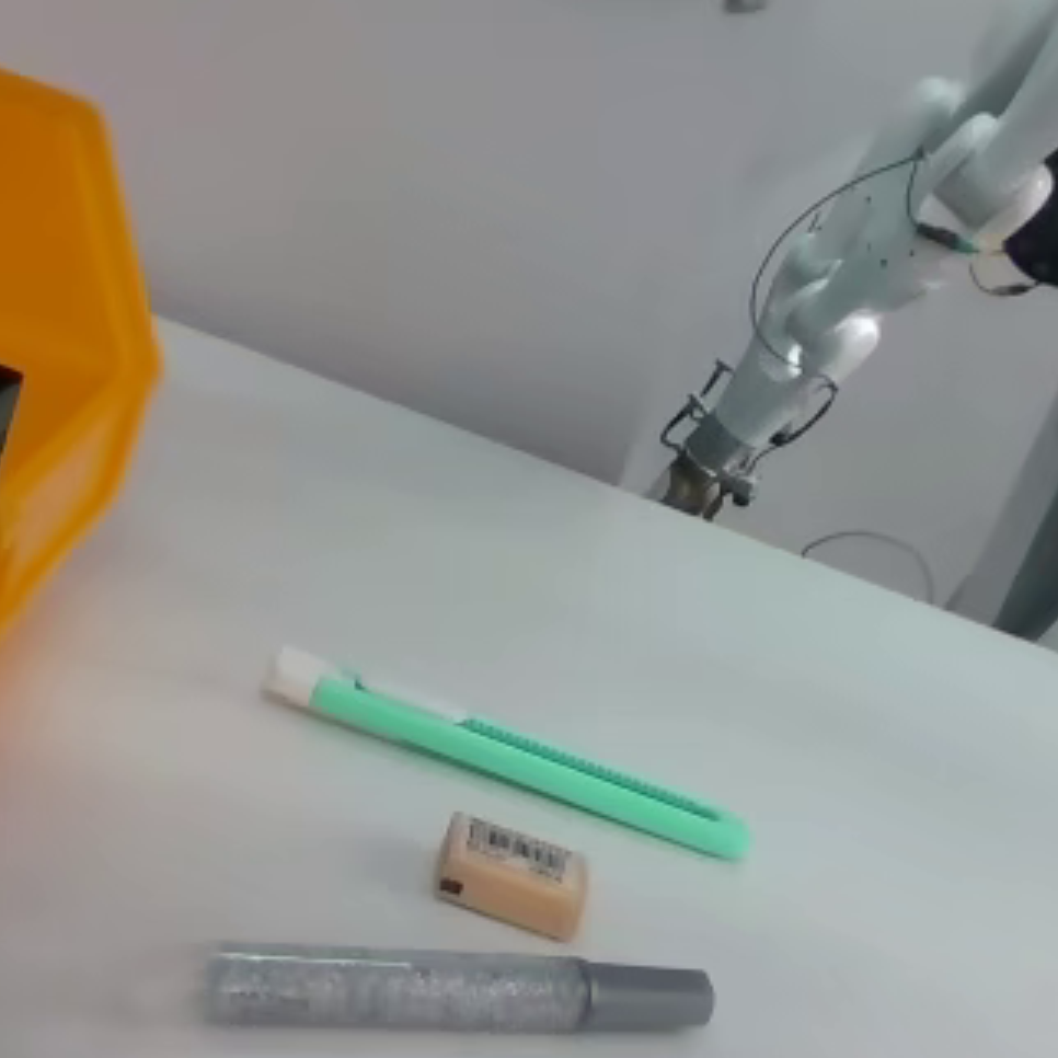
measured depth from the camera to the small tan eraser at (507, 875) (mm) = 434
